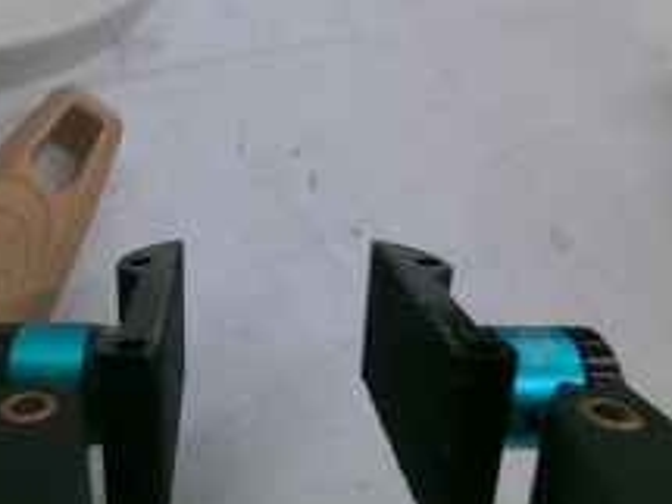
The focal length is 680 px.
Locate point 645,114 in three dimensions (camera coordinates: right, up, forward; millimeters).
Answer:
(133, 60, 327)

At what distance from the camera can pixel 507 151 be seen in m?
0.238

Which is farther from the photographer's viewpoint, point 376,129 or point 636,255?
point 636,255

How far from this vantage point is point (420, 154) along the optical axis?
208mm

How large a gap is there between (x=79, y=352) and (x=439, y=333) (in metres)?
0.042

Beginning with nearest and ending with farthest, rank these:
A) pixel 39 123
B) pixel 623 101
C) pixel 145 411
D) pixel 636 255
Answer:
pixel 145 411
pixel 39 123
pixel 636 255
pixel 623 101

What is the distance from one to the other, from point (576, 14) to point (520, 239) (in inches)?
7.01

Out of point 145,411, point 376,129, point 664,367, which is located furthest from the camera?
point 664,367

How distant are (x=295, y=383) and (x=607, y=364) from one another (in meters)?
0.068

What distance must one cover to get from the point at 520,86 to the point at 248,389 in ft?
0.604

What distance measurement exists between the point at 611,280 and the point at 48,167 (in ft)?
0.590

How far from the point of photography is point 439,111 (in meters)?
0.227

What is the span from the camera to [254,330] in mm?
140

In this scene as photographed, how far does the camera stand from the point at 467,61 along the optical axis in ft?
0.839

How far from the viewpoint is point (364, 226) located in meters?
0.177

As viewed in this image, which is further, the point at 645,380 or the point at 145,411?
the point at 645,380

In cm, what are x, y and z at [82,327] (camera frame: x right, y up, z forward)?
(-3.1, -0.9, 7.8)

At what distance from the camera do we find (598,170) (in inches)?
10.60

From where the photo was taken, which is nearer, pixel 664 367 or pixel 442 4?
pixel 664 367

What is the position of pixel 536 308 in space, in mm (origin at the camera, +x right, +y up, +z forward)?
(54, -16, 202)

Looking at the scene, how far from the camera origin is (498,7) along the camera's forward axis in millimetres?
297

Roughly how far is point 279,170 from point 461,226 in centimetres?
6.0

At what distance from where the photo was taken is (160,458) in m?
0.073
